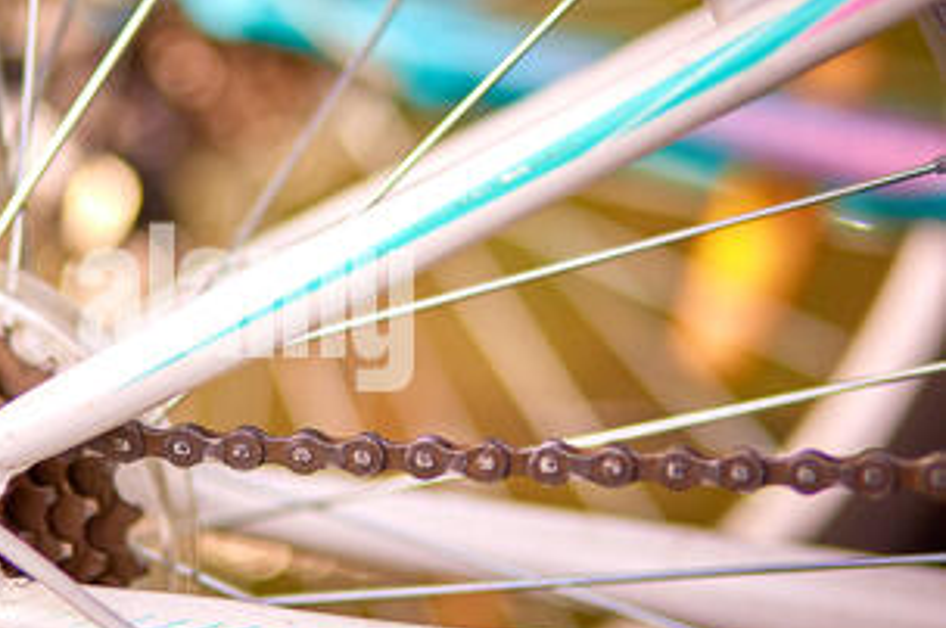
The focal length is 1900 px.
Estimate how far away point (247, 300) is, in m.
0.37
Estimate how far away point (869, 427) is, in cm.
55.0
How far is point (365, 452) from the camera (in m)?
0.39
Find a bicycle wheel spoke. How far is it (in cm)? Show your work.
Position in the image: (627, 253)
Edge pixels: (297, 340), (944, 166)
Apparent span = sqrt((944 - 297)^2 + (340 - 166)^2) = 670 px
Real span ≈ 13.8 cm
Depth = focal length * real span / apparent span = 1900 * 13.8 / 670 = 39.1 cm
